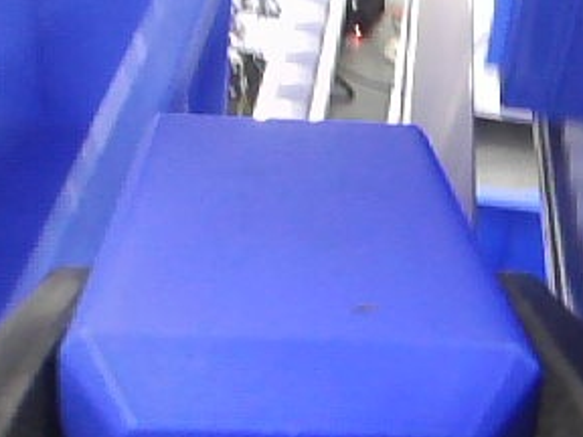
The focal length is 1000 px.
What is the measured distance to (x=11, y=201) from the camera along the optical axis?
1.647ft

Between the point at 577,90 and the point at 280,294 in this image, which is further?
the point at 577,90

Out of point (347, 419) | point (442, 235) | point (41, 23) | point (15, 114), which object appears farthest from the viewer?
point (15, 114)

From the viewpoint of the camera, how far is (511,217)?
1057 mm

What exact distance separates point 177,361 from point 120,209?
3.4 centimetres

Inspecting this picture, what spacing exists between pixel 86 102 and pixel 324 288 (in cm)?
44.9

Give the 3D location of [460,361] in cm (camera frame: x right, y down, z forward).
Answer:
(1.5, 1.3, 9.4)

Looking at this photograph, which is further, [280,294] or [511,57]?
[511,57]

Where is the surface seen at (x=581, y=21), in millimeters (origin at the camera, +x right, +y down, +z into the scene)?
(153, -104, 521)

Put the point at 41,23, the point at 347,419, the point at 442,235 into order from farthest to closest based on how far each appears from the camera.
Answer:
1. the point at 41,23
2. the point at 442,235
3. the point at 347,419

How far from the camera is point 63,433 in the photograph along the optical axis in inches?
3.88

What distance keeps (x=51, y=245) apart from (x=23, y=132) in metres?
0.300

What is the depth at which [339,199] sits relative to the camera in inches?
4.98

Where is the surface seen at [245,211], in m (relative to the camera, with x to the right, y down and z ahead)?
(-0.006, -0.001, 0.122)

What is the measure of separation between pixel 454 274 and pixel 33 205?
16.54 inches

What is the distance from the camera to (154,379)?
3.62 inches

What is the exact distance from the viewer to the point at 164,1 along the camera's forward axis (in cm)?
34.3

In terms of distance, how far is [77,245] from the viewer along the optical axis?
0.255 metres

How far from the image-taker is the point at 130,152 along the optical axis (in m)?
0.286

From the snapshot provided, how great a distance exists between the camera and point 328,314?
0.099 meters

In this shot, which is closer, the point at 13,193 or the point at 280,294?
the point at 280,294

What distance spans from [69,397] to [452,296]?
0.126 feet
